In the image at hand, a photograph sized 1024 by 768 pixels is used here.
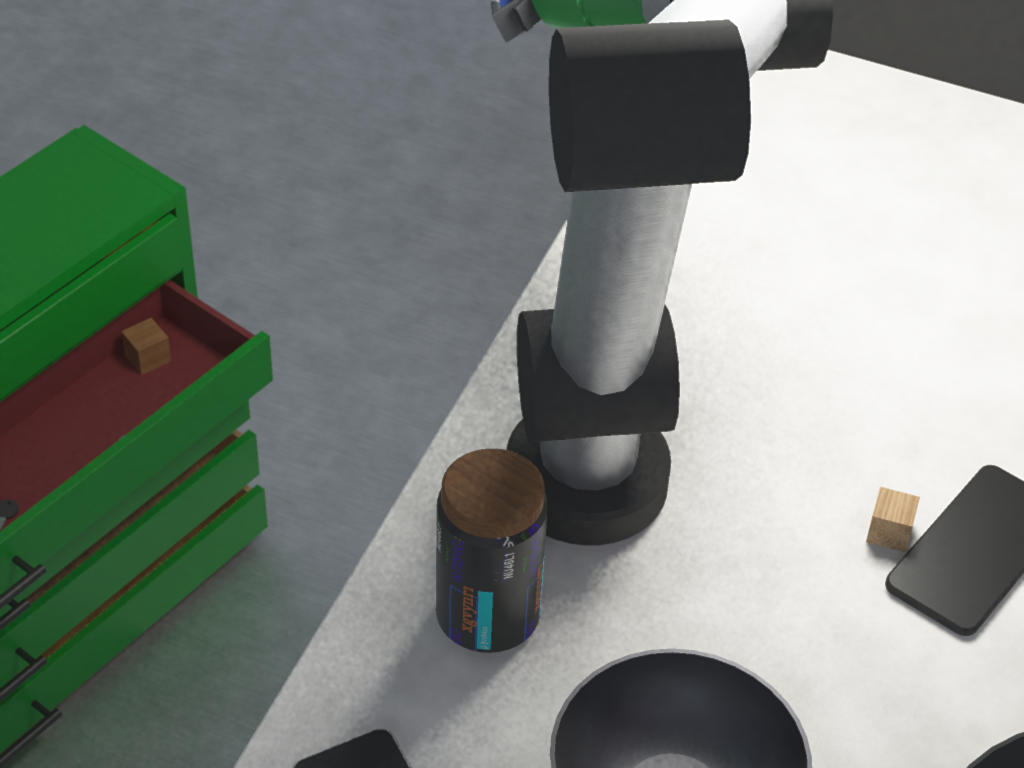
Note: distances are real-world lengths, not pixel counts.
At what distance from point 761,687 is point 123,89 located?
201.9 cm

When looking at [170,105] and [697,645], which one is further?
[170,105]

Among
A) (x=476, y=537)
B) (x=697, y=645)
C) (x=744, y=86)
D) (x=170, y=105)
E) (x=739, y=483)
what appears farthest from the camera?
(x=170, y=105)

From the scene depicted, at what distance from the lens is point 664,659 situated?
1335 mm

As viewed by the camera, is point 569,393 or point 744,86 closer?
point 744,86

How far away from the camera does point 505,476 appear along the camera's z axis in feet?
4.320

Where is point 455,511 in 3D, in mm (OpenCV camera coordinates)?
(-36, 80, 1297)

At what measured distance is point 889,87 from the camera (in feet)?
5.980

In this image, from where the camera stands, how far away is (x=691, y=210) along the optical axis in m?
1.703

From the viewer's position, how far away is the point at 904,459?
1.522 metres

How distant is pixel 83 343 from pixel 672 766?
1118 millimetres

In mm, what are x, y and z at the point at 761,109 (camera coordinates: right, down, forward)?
(218, -240, 1796)

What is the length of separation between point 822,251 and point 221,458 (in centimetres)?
91.4

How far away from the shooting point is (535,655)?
139.0cm

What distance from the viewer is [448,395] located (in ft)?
8.791

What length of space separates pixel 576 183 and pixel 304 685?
1.398 feet

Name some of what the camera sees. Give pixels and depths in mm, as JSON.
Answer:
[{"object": "block", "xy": [892, 519], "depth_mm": 1444}]

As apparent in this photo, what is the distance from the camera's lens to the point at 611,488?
1448mm
